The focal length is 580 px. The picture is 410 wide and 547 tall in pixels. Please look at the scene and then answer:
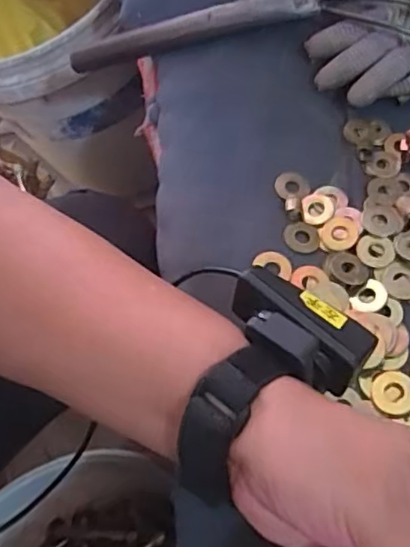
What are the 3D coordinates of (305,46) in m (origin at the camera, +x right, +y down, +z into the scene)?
(0.078, -0.177, 0.428)

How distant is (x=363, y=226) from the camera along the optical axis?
0.38 meters

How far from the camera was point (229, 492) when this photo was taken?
0.27 meters

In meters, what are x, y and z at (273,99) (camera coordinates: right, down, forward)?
(0.052, -0.133, 0.428)

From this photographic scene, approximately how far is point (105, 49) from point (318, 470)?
0.38 m

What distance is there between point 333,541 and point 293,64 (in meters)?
0.33

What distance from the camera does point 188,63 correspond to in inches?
17.86

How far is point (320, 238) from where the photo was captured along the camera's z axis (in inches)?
14.97

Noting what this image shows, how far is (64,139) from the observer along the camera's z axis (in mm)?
776

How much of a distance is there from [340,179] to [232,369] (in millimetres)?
198

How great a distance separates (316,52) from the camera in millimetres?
426

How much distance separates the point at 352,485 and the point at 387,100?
0.988 ft

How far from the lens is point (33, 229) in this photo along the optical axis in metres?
0.31

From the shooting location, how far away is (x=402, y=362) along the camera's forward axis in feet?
1.10

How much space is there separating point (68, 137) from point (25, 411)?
405 millimetres

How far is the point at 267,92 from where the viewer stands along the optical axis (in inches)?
16.87

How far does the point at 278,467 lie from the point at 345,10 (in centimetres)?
33.9

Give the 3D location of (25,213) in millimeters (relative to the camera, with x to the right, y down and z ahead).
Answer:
(-95, -34, 322)
